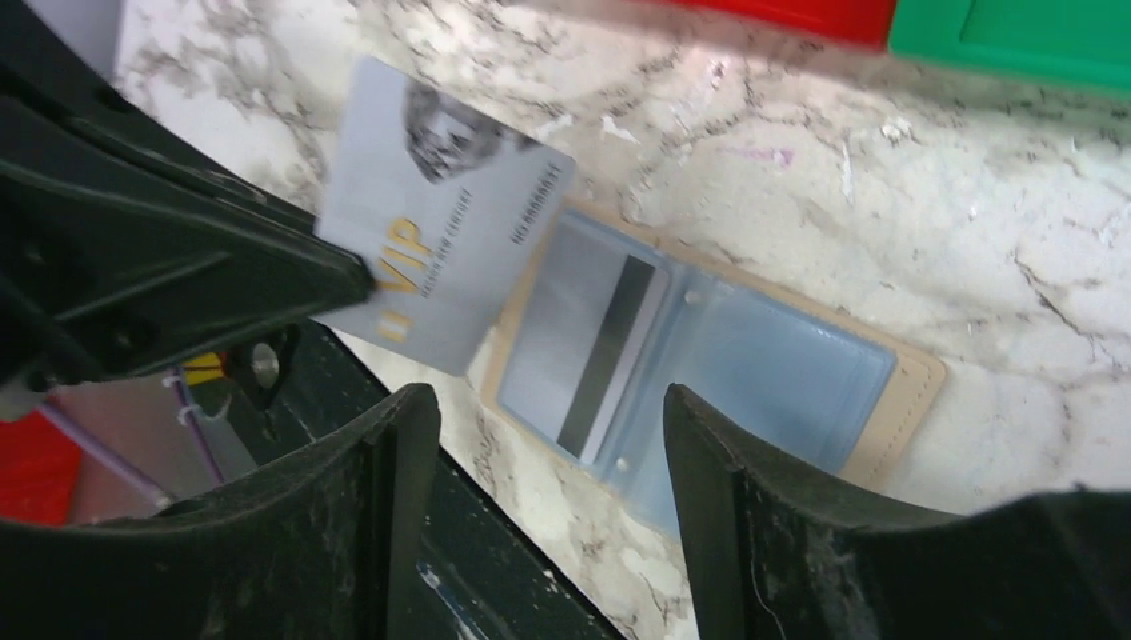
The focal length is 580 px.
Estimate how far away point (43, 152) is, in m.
0.132
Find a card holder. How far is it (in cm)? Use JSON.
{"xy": [634, 316], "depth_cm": 22.2}
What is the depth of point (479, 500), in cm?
28.4
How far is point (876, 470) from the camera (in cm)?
18.2
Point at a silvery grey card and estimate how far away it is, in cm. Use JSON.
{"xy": [450, 186], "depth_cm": 13.8}
